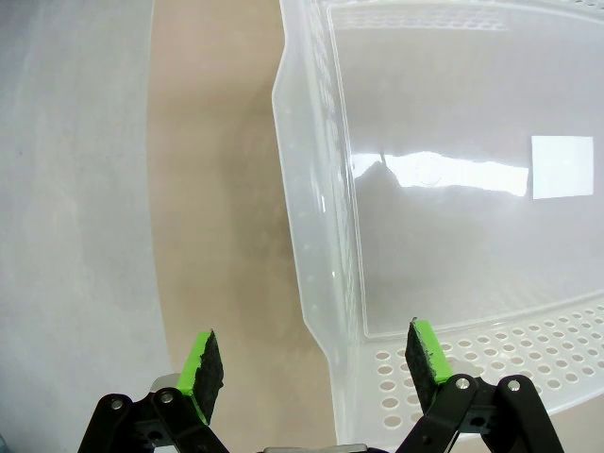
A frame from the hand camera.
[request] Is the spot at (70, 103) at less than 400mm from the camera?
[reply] Yes
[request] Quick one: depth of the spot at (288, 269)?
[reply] About 183mm
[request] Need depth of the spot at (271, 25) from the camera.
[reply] About 151mm
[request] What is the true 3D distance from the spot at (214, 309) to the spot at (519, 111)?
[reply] About 205mm
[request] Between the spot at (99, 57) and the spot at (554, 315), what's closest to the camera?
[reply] The spot at (554, 315)
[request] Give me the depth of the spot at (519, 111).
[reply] About 147mm
